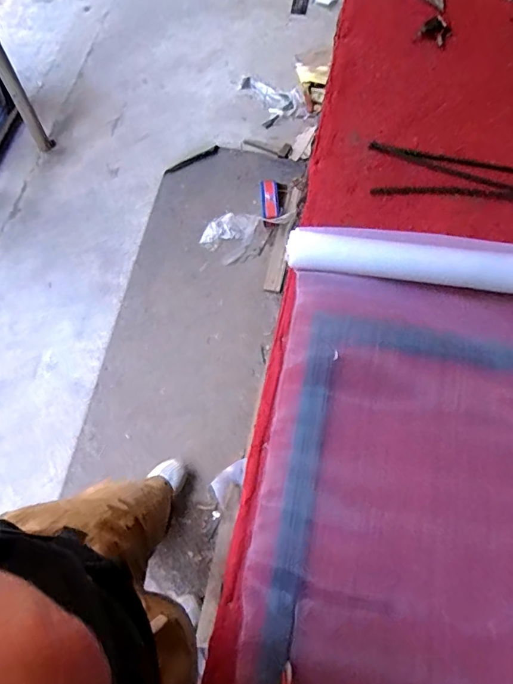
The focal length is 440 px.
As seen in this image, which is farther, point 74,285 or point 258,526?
point 74,285

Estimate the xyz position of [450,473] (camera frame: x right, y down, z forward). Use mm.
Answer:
(285, 193, 654)

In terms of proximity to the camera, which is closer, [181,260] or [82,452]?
[82,452]

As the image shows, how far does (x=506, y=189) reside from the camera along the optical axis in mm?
890

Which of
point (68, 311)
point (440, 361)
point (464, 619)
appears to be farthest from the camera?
point (68, 311)

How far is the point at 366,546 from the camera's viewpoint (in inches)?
24.53

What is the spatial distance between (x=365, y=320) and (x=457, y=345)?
15.7 cm

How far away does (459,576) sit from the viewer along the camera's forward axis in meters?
0.61

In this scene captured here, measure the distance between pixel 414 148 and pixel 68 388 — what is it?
127.2 cm

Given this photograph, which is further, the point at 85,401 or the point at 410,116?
the point at 85,401

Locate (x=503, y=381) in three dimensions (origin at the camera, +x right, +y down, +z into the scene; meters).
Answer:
(0.390, 0.062, 0.700)

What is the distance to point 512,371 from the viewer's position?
2.321 feet

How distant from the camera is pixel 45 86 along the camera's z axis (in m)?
2.04

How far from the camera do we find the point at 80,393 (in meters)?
1.52

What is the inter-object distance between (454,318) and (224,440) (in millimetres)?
914

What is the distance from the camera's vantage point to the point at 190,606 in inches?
49.24

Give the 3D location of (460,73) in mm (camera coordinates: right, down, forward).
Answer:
(474, -625, 1033)

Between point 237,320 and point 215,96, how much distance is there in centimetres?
109.7

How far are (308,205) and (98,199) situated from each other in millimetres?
1241

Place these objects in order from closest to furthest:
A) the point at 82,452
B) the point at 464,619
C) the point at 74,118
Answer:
the point at 464,619, the point at 82,452, the point at 74,118

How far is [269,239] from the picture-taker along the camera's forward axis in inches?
68.49

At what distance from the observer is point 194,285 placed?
65.23 inches

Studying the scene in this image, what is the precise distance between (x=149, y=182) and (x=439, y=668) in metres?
1.78
